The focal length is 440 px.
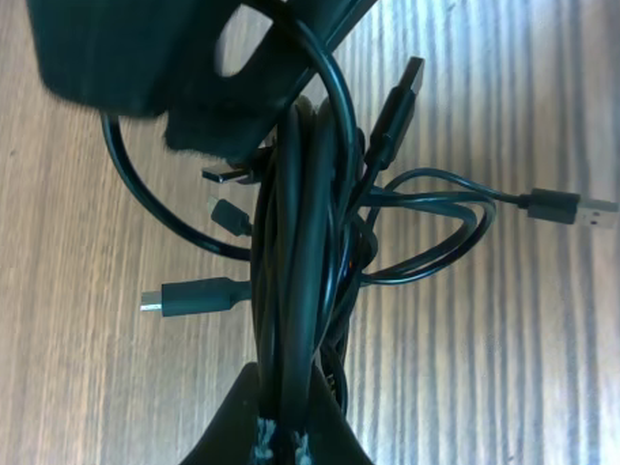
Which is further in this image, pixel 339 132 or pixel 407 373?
pixel 407 373

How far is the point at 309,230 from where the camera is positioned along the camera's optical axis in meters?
0.078

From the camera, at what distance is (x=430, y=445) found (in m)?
0.208

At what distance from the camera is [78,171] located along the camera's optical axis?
260mm

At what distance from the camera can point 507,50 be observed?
0.756 feet

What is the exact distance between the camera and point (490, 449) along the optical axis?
0.670ft

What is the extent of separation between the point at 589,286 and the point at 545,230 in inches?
1.22

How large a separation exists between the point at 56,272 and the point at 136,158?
8.3cm

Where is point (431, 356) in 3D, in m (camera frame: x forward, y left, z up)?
(0.214, -0.058, -0.059)

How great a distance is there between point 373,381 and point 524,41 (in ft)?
0.617

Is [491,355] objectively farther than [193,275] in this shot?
No

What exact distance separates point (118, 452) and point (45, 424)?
0.159 feet

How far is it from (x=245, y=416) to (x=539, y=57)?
0.234m

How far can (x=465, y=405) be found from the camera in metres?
0.208

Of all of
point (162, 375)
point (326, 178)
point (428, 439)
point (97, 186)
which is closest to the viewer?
point (326, 178)

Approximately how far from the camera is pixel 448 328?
0.704ft

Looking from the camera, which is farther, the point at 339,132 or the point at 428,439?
the point at 428,439

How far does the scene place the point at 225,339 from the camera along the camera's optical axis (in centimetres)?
23.1

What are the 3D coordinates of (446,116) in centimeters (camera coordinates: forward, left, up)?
(23.0, -7.0, 6.0)

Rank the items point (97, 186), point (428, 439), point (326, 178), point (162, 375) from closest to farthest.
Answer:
point (326, 178), point (428, 439), point (162, 375), point (97, 186)

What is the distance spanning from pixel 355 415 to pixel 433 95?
166 millimetres

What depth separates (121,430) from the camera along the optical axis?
0.232 meters

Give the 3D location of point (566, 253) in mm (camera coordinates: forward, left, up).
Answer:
(212, -119, -10)
